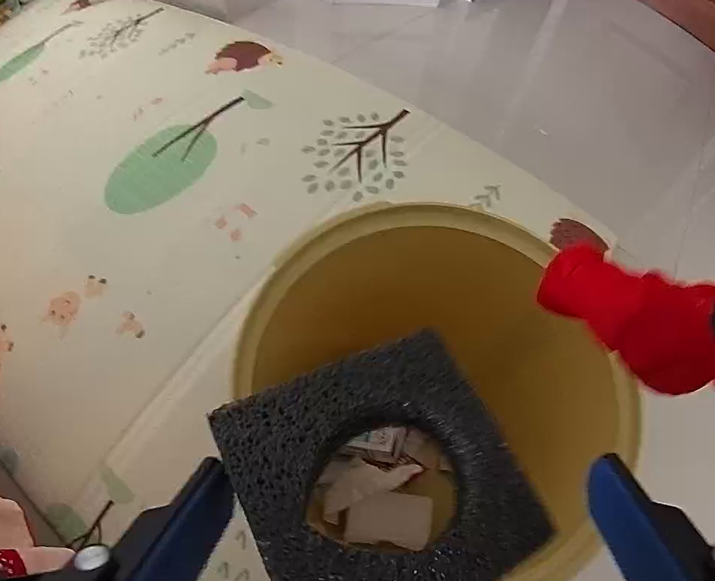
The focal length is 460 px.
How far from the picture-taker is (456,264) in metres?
0.39

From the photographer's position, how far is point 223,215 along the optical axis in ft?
2.17

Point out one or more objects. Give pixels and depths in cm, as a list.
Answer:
- yellow bin [258,314]: 30.0 cm
- patterned play mat [108,133]: 73.8 cm

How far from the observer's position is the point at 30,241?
0.62 m

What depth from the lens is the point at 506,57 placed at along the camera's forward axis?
38.33 inches

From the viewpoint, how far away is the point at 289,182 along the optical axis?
0.70m

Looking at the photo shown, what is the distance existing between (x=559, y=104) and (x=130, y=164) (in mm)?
871

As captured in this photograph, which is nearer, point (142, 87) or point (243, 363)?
point (243, 363)

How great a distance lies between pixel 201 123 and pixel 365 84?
317mm

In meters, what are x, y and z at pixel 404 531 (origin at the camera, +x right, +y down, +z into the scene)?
(0.042, 0.235, 0.407)

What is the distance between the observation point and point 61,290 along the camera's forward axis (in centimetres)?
58.2

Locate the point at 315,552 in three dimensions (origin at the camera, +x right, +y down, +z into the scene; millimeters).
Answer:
(-10, 54, 86)

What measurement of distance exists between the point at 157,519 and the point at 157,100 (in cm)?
89.1

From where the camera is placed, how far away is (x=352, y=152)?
742 mm

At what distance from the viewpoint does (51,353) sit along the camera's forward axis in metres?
0.54

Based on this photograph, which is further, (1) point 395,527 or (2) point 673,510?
(1) point 395,527

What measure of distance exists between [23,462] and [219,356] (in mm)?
320

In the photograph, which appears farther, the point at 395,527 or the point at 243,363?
the point at 395,527
